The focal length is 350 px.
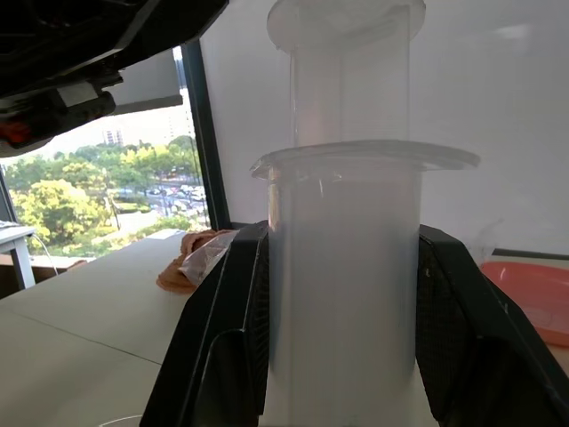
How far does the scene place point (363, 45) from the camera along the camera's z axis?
3.19 inches

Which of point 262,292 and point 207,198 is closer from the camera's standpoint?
point 262,292

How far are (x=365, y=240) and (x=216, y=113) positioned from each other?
83.6cm

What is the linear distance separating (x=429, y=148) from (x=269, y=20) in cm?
5.1

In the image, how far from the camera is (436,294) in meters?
0.070

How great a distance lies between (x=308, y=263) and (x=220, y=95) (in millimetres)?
821

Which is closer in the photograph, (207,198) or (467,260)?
(467,260)

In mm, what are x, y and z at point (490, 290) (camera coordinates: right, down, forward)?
(39, 14, 64)

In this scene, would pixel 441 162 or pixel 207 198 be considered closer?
pixel 441 162

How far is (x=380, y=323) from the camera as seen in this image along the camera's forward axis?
7.6 centimetres

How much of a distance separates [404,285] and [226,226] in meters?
0.887

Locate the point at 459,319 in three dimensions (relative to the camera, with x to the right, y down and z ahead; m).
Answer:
(0.032, 0.019, 0.061)

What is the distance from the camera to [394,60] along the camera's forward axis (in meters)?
0.082

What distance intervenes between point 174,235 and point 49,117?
0.671 metres

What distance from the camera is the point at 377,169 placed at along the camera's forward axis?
0.074 metres

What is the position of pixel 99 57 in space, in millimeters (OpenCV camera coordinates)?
(-50, -43, 97)

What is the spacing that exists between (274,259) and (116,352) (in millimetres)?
401

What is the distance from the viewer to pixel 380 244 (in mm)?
75

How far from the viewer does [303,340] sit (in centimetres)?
7.9

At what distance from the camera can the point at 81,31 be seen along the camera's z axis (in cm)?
8.9

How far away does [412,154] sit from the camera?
2.79 inches
